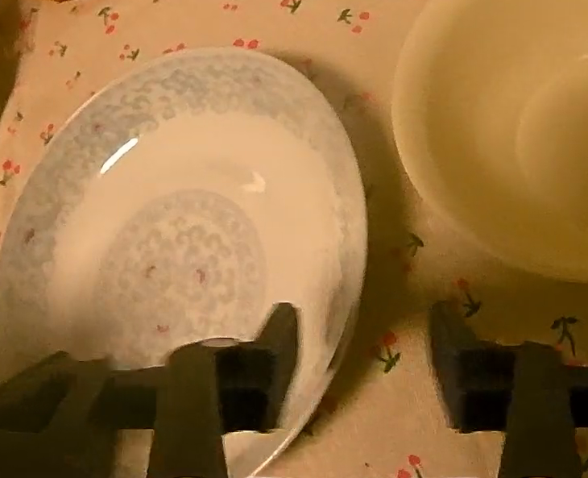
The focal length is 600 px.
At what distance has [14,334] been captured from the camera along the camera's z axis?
9.10 inches

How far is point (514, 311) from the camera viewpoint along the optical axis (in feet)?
0.547

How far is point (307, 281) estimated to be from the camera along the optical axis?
193 mm

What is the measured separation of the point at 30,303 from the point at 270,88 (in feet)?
0.447

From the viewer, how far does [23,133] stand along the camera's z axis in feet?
1.009

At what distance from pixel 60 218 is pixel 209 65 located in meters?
0.095

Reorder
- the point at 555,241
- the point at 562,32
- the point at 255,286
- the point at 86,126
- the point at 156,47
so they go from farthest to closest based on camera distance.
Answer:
the point at 156,47
the point at 86,126
the point at 255,286
the point at 562,32
the point at 555,241

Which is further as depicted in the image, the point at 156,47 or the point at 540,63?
the point at 156,47

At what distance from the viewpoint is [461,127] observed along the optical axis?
0.546 feet

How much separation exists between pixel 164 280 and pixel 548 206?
13.8 cm

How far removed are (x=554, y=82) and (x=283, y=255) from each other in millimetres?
107

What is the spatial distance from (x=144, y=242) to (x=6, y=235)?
6.8 cm

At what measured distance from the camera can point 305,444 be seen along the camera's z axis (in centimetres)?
18.5

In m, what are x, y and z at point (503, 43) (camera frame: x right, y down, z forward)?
(0.064, -0.059, 0.169)

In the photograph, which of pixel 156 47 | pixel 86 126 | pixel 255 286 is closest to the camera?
pixel 255 286

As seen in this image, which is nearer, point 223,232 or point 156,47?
point 223,232

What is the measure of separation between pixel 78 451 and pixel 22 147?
27.4 cm

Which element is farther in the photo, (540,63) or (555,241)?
(540,63)

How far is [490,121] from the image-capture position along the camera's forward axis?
0.574 ft

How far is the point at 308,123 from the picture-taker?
19.8cm

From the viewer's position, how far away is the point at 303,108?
0.198 meters

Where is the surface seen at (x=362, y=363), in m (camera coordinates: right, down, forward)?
(0.021, 0.039, 0.184)

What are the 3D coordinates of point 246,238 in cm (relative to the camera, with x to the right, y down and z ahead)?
(-1.7, 0.0, 21.1)
